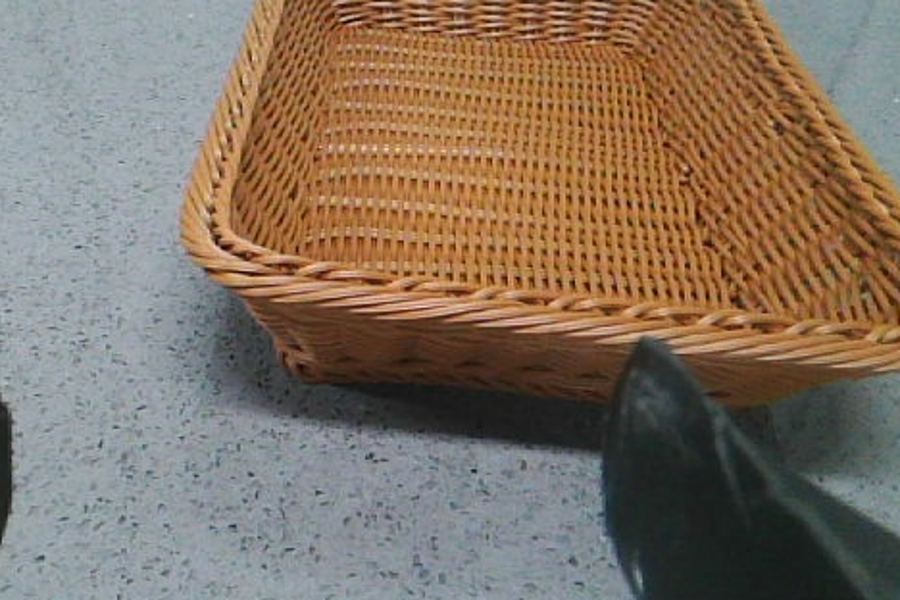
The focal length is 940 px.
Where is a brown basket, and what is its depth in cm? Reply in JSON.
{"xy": [562, 141], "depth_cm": 45.7}
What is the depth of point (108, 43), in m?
0.529
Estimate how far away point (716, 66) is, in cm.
46.0
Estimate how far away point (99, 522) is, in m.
0.277
